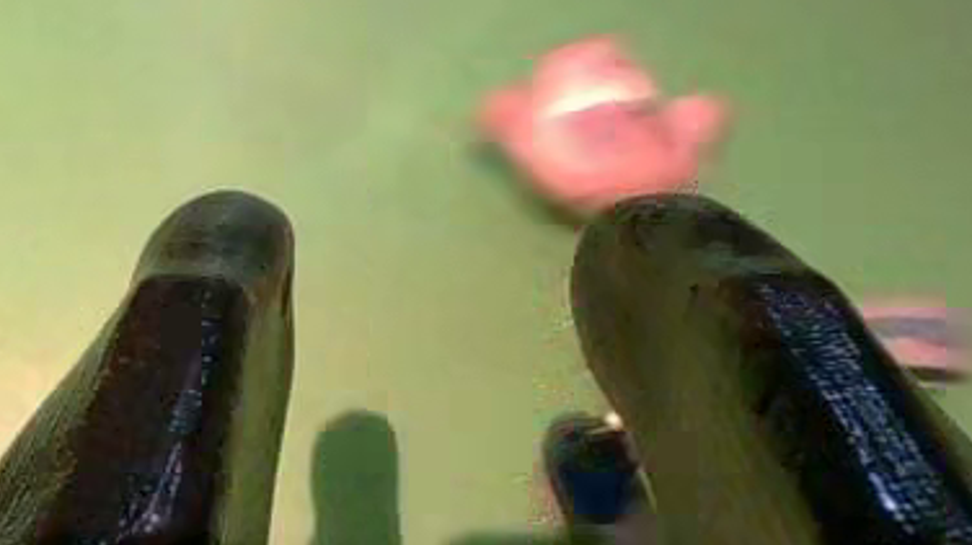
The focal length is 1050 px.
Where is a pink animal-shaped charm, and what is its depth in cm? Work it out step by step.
Location: (588, 130)
Endpoints: (521, 85), (694, 184)
Size in the image = √((694 − 521)² + (184 − 85)²) = 199 px
True size ≈ 4.0 cm
Depth = focal length × true size ÷ size in the image = 1050 × 4.0 ÷ 199 = 21.1 cm
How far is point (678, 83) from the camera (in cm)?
23.4
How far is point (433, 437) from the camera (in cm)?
18.4
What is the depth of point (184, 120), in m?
0.21
